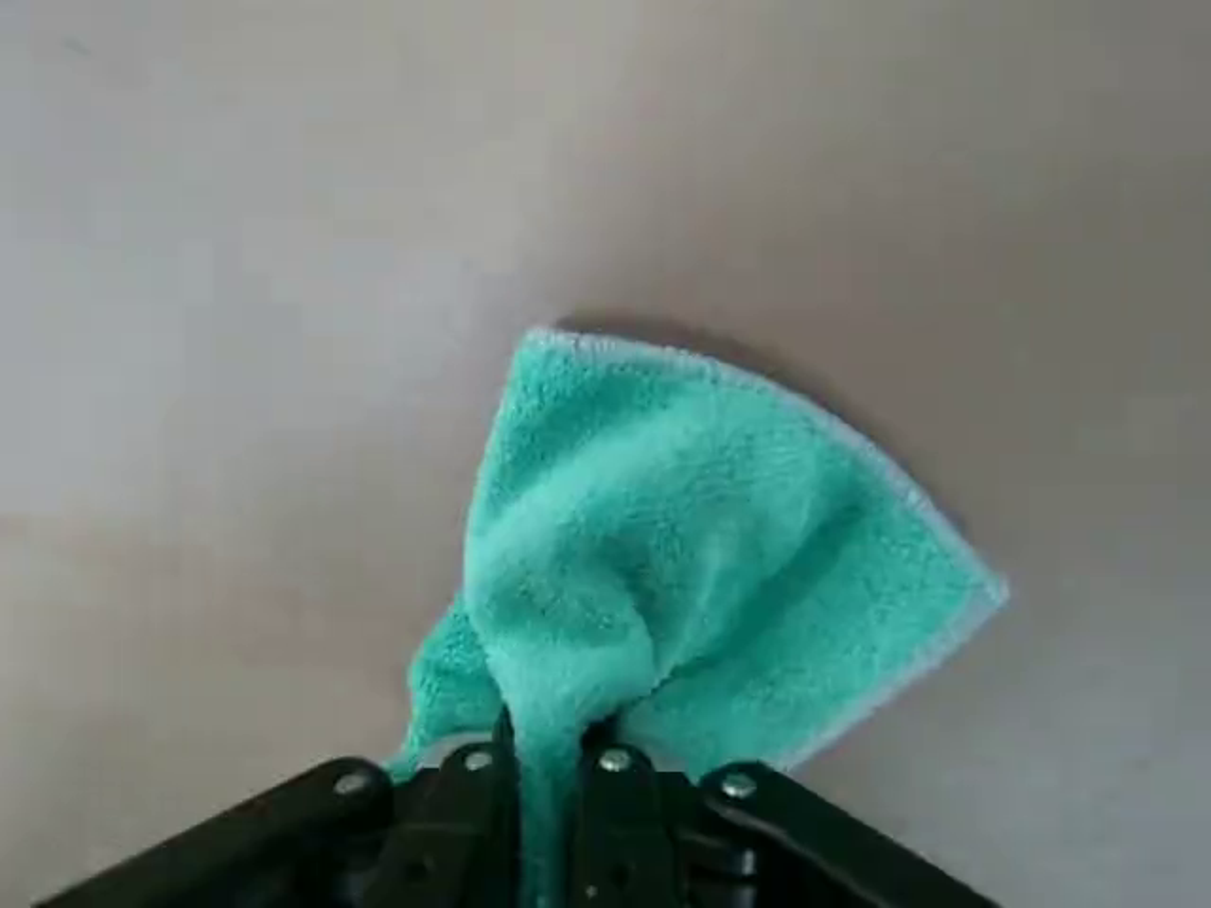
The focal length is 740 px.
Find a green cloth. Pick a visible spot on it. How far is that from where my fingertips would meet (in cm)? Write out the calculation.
Where the fingertips would meet: pixel (570, 702), depth ≈ 15.6 cm
Green cloth: pixel (701, 562), depth ≈ 13.3 cm
Forward = object depth - fingertip depth = 13.3 - 15.6 = -2.3 cm
Right of the fingertips ≈ 2.5 cm
Down from the fingertips ≈ -3.3 cm
Total distance = sqrt(forward^2 + right^2 + down^2) = sqrt((-2.3)^2 + 2.5^2 + (-3.3)^2) = 4.7 cm
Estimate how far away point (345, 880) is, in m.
0.076
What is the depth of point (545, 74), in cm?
13.9
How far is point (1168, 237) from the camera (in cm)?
12.9
